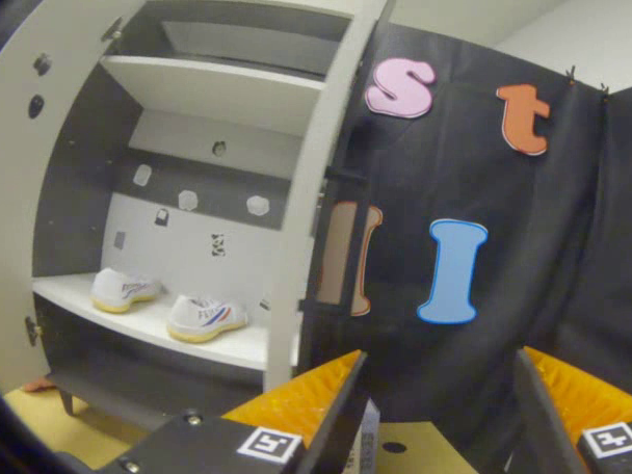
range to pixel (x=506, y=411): 30.5 in
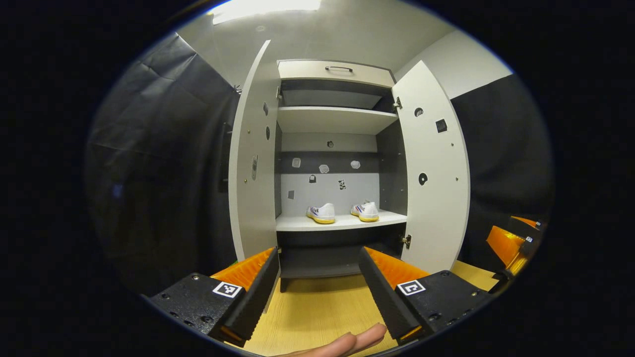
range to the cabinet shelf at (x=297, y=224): 19.2 in
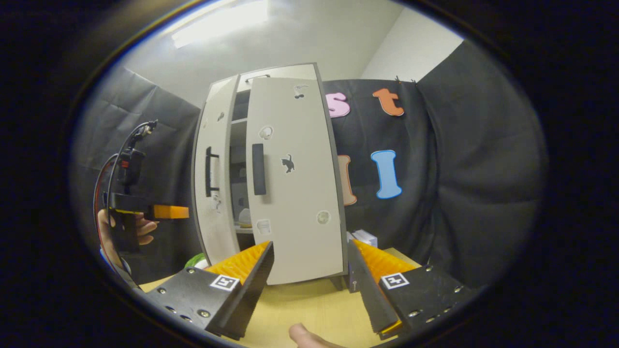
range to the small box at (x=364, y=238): 19.7 in
